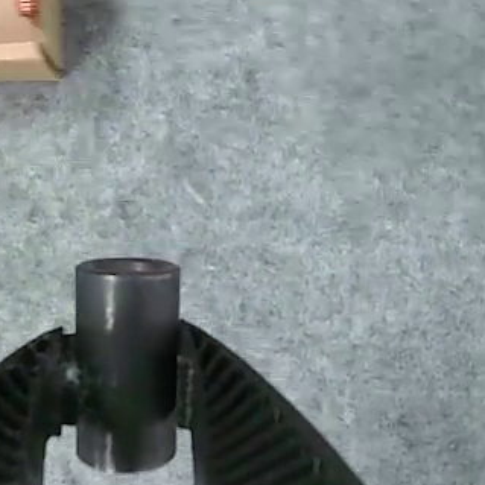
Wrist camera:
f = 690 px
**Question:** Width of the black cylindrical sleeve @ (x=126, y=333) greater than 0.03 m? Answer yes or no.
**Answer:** no

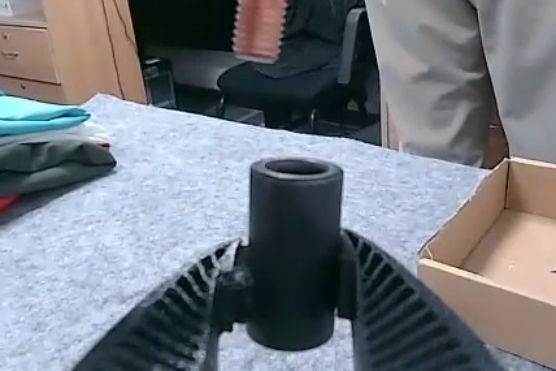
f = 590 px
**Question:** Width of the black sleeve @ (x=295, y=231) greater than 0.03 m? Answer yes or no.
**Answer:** no

